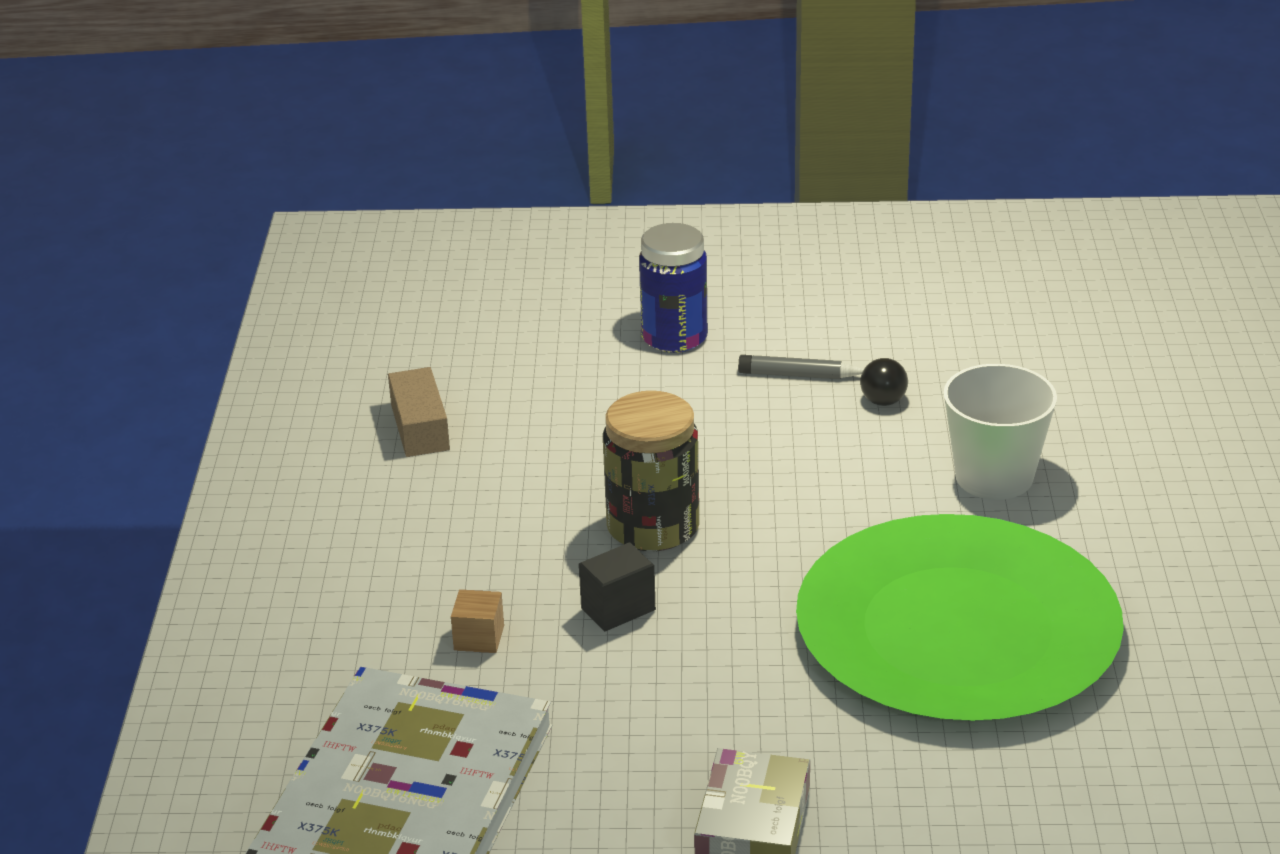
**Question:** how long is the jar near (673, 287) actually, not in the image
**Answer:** 0.12 metres.

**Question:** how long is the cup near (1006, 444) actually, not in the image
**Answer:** 0.11 metres.

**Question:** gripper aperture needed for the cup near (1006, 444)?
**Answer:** 0.08 metres.

